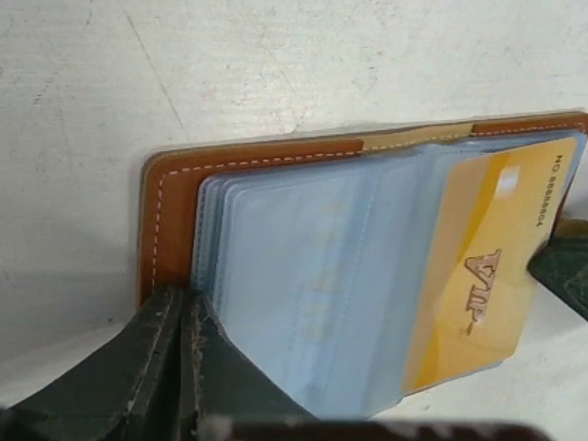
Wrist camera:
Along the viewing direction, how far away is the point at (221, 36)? approximately 128 mm
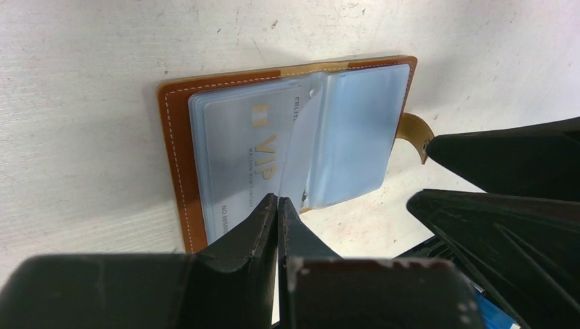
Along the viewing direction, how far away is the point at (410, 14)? approximately 176 mm
